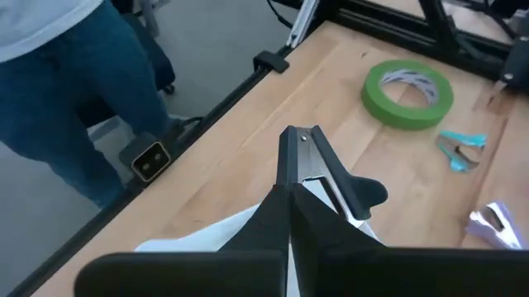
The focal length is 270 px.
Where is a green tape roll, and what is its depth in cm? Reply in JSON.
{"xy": [401, 116], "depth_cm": 35.4}
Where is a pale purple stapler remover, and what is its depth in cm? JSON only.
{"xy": [491, 222], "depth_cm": 28.8}
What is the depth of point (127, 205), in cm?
32.8
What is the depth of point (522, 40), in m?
0.416
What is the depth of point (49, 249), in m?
1.106
